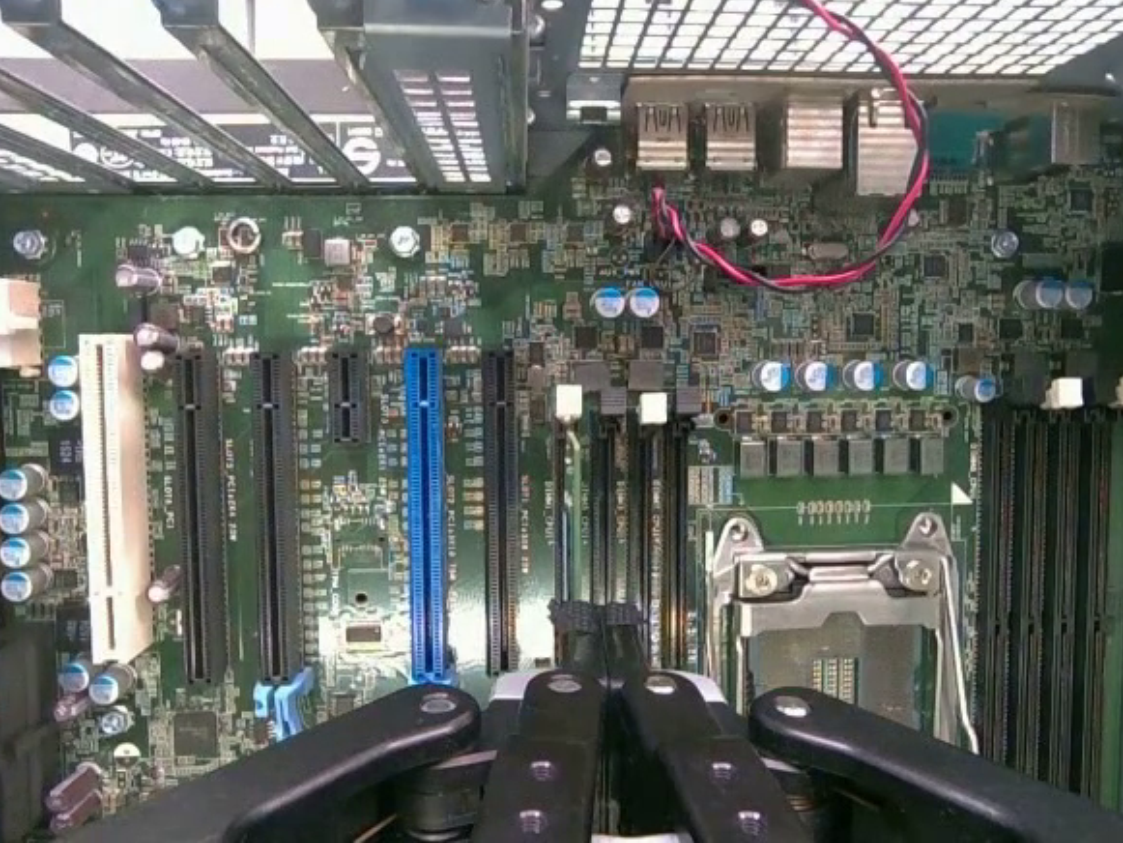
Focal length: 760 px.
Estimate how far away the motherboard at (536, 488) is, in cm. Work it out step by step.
True size ≈ 31.3 cm
Edge pixels: (27, 511), (1120, 463)
Size in the image = √((1120 - 27)² + (511 - 463)²) = 1094 px
Distance = focal length × true size / size in the image = 760 × 31.3 / 1094 = 21.7 cm
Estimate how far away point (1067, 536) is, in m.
0.22
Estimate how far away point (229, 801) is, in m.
0.08
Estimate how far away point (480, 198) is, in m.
0.21
